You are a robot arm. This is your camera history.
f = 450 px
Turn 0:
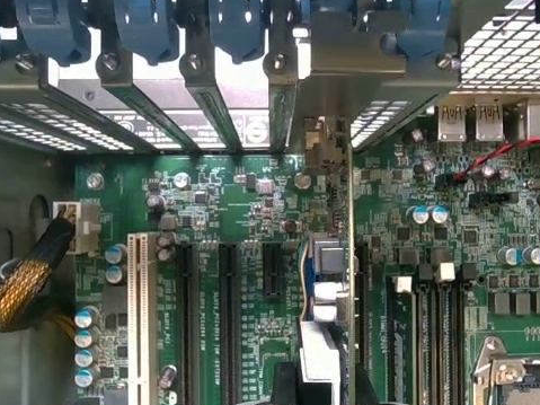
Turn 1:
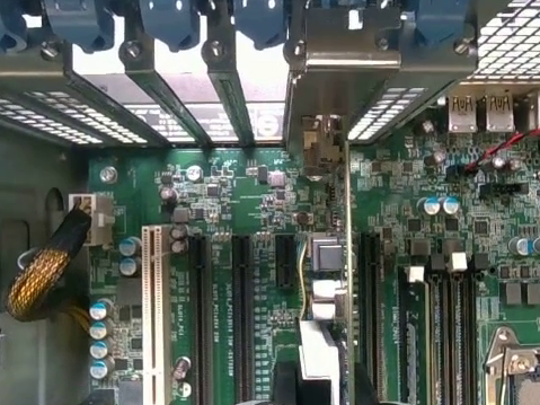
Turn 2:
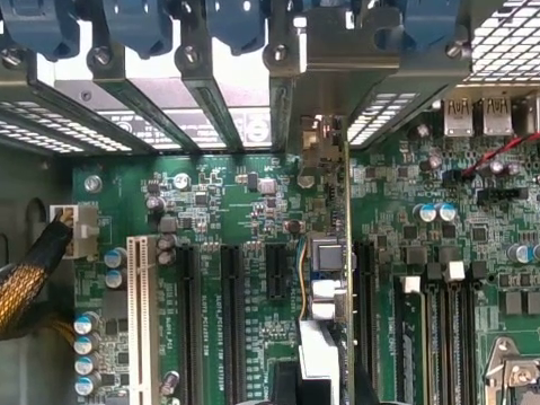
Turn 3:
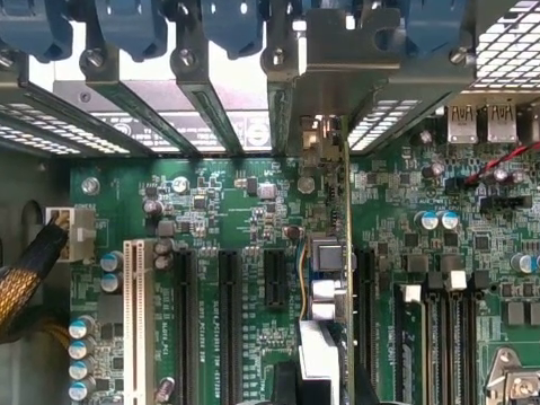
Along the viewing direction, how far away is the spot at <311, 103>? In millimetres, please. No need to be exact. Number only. 120
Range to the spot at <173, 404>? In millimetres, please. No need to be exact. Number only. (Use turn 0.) 214
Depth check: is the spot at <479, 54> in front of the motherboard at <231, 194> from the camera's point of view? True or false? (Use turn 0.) True.
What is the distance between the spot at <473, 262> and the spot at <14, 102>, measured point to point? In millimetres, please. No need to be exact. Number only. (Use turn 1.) 192
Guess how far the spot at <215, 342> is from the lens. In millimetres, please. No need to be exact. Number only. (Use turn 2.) 210
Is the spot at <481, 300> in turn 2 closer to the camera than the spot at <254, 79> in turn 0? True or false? False.
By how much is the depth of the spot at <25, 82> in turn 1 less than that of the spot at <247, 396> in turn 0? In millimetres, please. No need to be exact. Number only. 97
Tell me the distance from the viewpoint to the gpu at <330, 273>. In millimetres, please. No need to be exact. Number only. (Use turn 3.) 142
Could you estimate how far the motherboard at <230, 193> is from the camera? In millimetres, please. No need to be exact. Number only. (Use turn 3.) 210
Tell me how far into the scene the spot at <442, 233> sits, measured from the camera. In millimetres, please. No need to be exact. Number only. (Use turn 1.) 217
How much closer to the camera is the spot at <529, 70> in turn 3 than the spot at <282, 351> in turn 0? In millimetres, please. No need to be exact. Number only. 65
